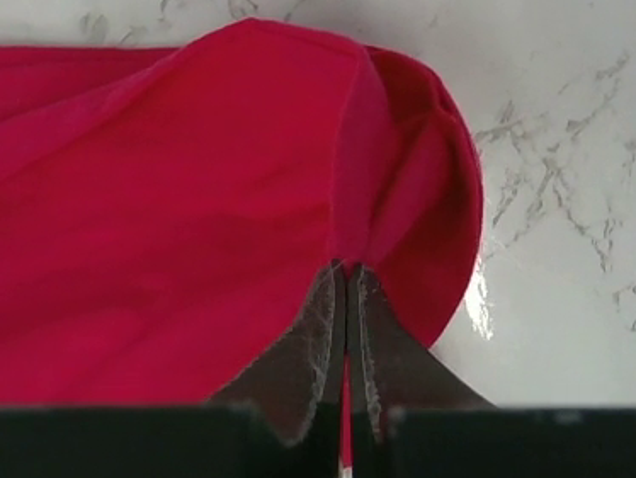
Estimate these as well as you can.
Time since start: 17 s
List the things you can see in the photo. A piece of fabric, a marbled surface and a dark gripper are in view.
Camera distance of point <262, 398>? 3.2 in
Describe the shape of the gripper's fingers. They are wide at the base and taper to narrow tips.
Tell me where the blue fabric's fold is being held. The fabric is red, not blue; its fold is at the gripper's fingertips.
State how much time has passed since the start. 17 seconds
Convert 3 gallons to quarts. 3 gallons is equal to 12 quarts.
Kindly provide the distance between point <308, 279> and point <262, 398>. 7.6 in
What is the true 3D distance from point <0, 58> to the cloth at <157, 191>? 3.5 in
